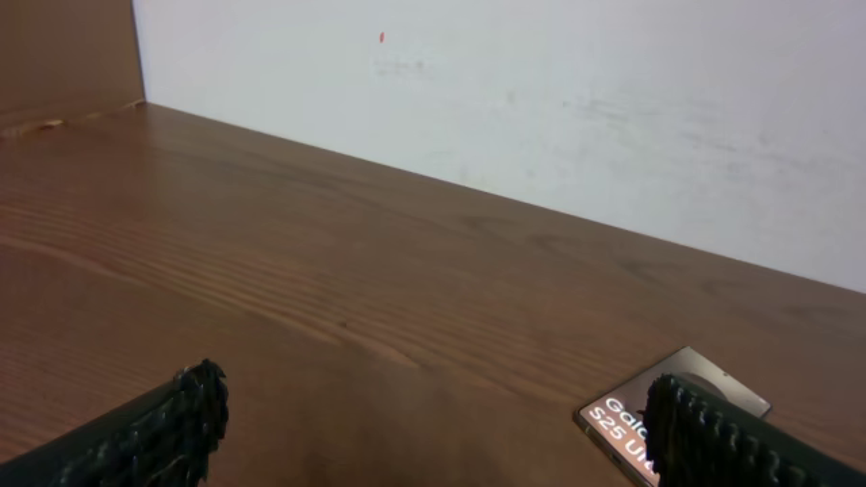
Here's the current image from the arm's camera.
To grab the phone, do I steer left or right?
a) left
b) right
b
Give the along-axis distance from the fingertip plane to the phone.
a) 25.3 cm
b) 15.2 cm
b
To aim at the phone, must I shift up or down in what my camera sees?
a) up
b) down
b
